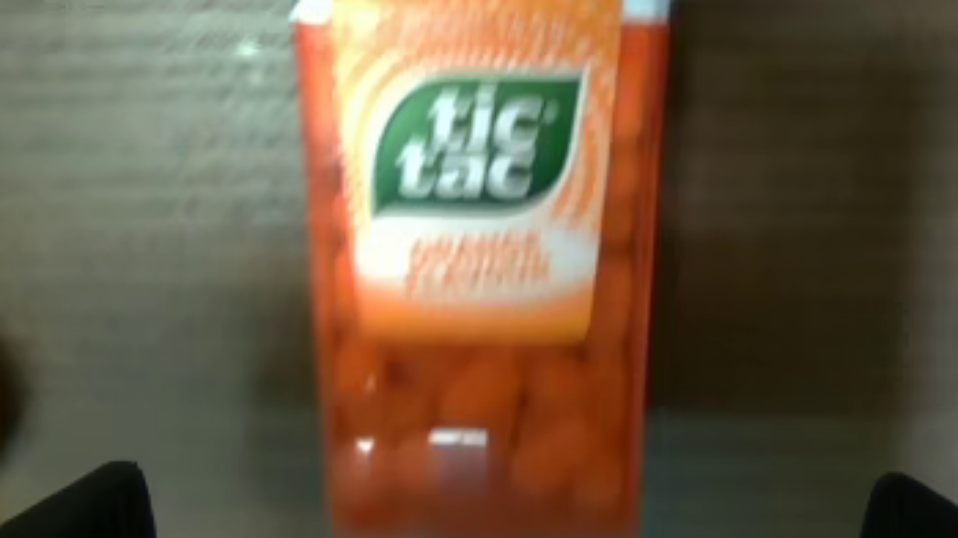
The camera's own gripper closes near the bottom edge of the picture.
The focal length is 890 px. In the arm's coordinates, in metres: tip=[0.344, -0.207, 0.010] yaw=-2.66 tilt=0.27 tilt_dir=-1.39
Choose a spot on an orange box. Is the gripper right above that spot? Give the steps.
Orange box: at (481, 86)
Going straight down, the gripper lands at: (490, 497)
Offset right in the image ≈ 0.000 m
Offset up in the image ≈ 0.047 m
Image right, in the arm's axes = (cos(yaw), sin(yaw)) = (cos(-2.66), sin(-2.66)) = (-0.886, -0.463)
Image up, in the arm's axes = (-sin(yaw), cos(yaw)) = (0.463, -0.886)
Move = offset right · image right + offset up · image up = 0.000 · (-0.886, -0.463) + 0.047 · (0.463, -0.886) = (0.022, -0.042) m
New position = tip + move = (0.344, -0.207) + (0.022, -0.042) = (0.366, -0.249) m
Length of the move = √(0.022² + (-0.042)²) = 0.047 m
Lined up (within 0.02 m)? 0.047 ≥ 0.02, so no
